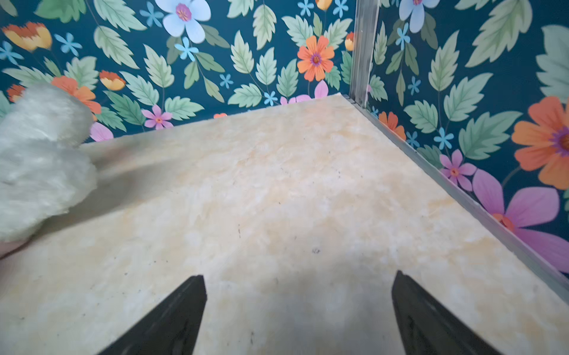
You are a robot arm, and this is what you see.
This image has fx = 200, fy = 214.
What is the depth value of point (318, 184)?
~26.7 cm.

What is the depth value of point (438, 103)?
~31.5 cm.

What is the depth value of point (505, 43)?
~22.5 cm.

What is the depth value of point (77, 271)?
~20.5 cm.

What is the depth value of point (423, 74)?
~33.1 cm.

What is the depth value of point (347, 178)?
~27.1 cm.

Could you check if point (324, 159) is closer to the camera than 70 cm? Write 1 for yes and 0 for no.
1

Between point (77, 271) and point (347, 178), what's the distance?
~31.6 cm.

